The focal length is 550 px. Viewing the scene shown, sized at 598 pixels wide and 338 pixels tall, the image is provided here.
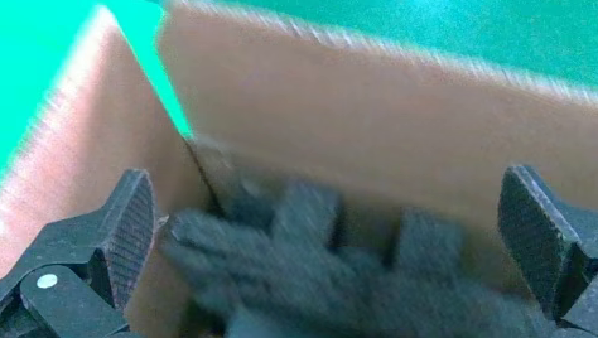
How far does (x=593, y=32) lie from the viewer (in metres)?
0.45

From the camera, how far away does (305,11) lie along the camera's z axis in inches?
18.59

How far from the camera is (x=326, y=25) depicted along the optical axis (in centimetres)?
46.5

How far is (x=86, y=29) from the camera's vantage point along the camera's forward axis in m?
0.48

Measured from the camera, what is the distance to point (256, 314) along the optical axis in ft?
1.28

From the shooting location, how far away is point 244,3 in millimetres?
478

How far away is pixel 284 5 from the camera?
0.47 meters

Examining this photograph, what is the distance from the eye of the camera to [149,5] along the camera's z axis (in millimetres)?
482
